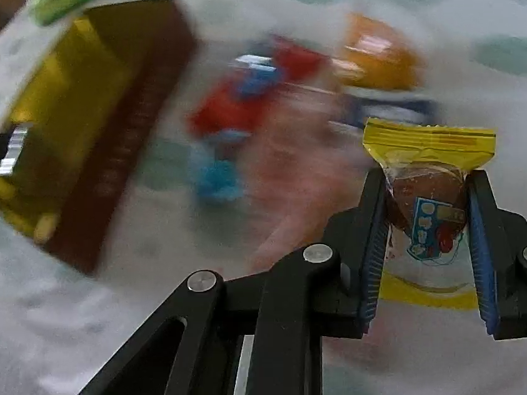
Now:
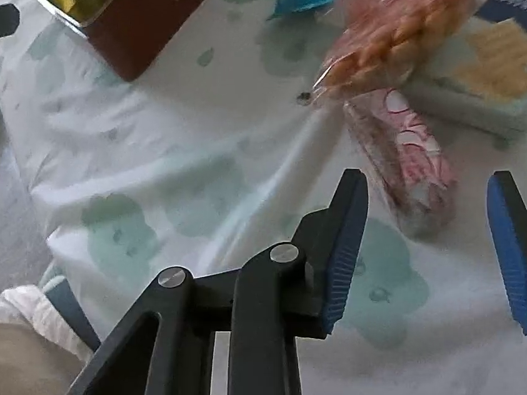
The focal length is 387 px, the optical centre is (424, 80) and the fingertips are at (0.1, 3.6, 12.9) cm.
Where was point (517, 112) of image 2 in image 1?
[421, 258]
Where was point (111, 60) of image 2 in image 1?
[65, 256]
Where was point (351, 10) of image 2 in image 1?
[258, 194]
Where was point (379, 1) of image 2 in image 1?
[279, 186]
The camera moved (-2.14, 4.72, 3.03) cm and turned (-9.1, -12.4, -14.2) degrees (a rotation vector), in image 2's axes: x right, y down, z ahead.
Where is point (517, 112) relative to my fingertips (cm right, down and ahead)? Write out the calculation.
Same point in image 1: (421, 258)
Lens distortion: too large to triangulate
Depth by eye ≈ 15.4 cm
Right of the camera = (x - centre x) * depth / focal length = (517 - 424) * 15.4 / 387 = 3.7 cm
Down from the camera = (y - centre y) * depth / focal length = (112 - 80) * 15.4 / 387 = 1.3 cm
Offset = (right, down, depth) - fingertips = (3.7, 1.3, 15.4) - (0.1, 3.6, 12.9) = (3.6, -2.3, 2.5) cm
Would closing now pinch that exact spot? no
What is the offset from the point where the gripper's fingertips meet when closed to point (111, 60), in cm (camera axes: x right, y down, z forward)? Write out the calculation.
Same point in image 1: (65, 256)
Lens distortion: too large to triangulate
Depth by eye ≈ 17.6 cm
Right of the camera ≈ -18.9 cm
Down from the camera ≈ -1.2 cm
Offset = (right, down, depth) - fingertips = (-18.9, -1.2, 17.6) - (0.1, 3.6, 12.9) = (-19.0, -4.8, 4.7) cm
Would closing now pinch that exact spot? no
